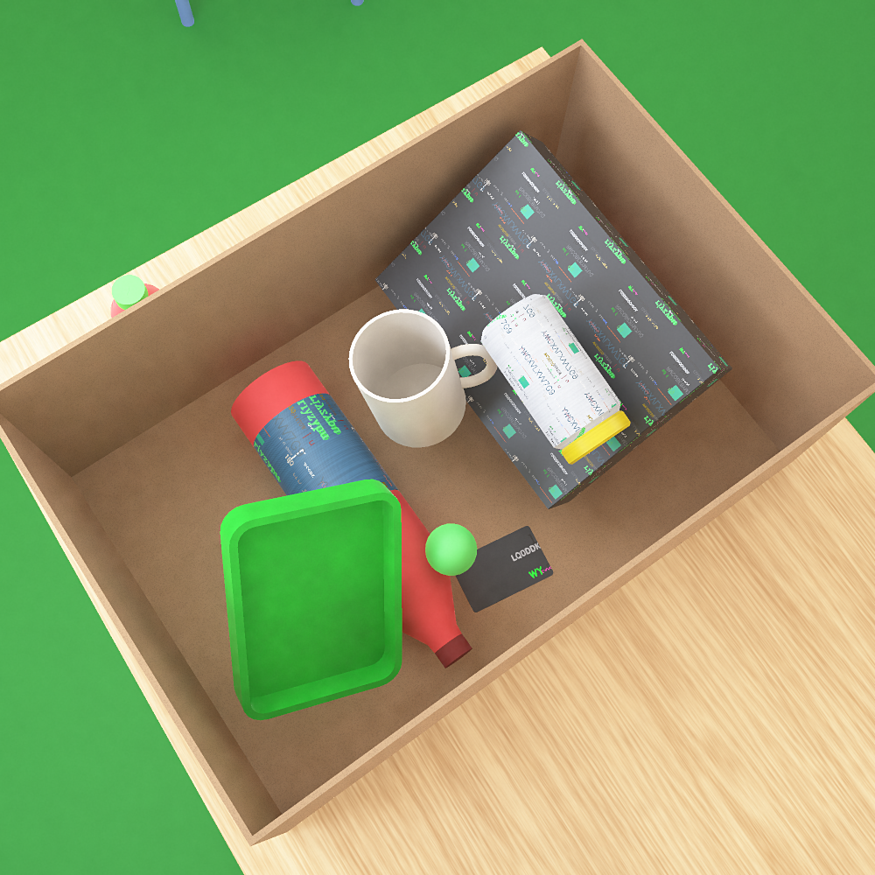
- 3D dist the tray located at 313,596 to the mug located at 409,368: 24.2 cm
- depth at the box located at 588,283: 91.9 cm
- camera-nearest of the mug located at 409,368 and the jar located at 554,377: the jar
- viewer distance to the point at 559,350: 84.7 cm
- more distant: the point at 558,86 or the point at 288,206: the point at 288,206
- 3D dist the point at 792,126 to the jar located at 554,377: 169.9 cm
- the tray located at 313,596 z-depth: 87.1 cm
- depth to the point at 182,432: 103.6 cm
